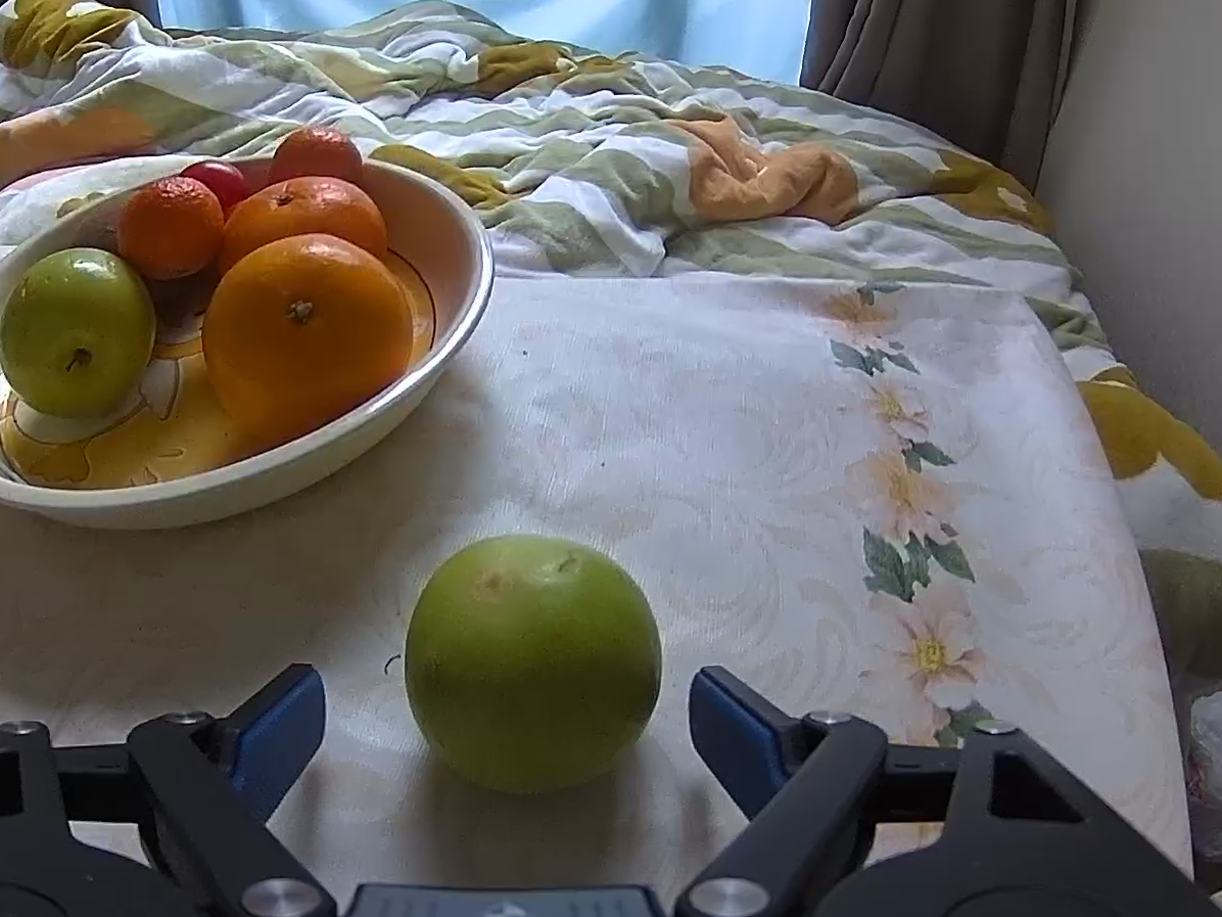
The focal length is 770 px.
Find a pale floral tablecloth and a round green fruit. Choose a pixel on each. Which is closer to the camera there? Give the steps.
Pale floral tablecloth: pixel (696, 400), depth ≈ 23.9 cm
Round green fruit: pixel (531, 662), depth ≈ 13.1 cm
Depths: 13.1 < 23.9
Closer: round green fruit
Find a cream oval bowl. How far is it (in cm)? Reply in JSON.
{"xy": [462, 310], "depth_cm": 21.2}
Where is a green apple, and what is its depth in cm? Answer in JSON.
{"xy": [76, 330], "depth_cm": 19.2}
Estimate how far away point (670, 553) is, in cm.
19.8
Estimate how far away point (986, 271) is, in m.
0.629
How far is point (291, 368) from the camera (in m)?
0.183
